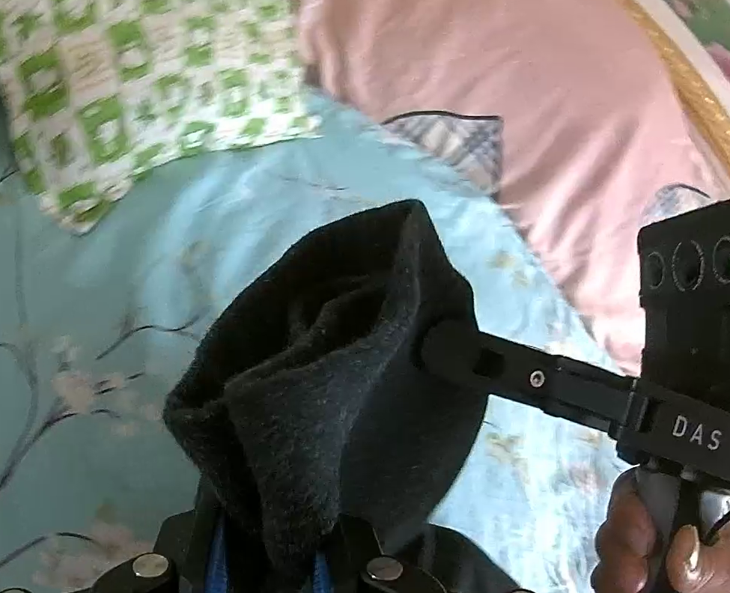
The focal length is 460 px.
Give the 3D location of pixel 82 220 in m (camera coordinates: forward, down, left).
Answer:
(0.259, -0.056, 0.181)

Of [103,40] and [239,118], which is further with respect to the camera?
[239,118]

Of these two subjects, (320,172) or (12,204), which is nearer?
(12,204)

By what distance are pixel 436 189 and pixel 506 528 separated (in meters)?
0.375

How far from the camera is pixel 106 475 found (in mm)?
176

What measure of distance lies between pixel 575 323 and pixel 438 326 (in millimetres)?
560

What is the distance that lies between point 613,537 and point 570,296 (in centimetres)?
53.0

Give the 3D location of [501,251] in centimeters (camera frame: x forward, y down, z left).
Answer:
(57.6, -6.1, -17.7)

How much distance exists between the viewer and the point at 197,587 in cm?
6.3

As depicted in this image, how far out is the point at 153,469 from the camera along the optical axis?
19.4 centimetres

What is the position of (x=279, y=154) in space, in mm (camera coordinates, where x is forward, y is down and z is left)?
(455, -148, 82)

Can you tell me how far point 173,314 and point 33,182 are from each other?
0.135 meters

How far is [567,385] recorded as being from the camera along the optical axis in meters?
0.132

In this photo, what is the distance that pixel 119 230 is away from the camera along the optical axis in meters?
0.274

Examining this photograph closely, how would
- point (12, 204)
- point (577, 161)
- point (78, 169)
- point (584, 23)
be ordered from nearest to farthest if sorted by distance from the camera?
point (12, 204), point (78, 169), point (584, 23), point (577, 161)

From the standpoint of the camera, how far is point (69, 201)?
256 millimetres

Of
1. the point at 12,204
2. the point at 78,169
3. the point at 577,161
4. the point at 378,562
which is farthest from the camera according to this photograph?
the point at 577,161

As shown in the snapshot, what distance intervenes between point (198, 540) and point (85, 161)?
0.272m

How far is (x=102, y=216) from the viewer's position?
271mm

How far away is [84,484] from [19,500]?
0.107 ft

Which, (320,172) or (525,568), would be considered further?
(320,172)

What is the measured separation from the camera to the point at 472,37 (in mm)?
475

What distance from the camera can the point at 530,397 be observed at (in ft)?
0.451
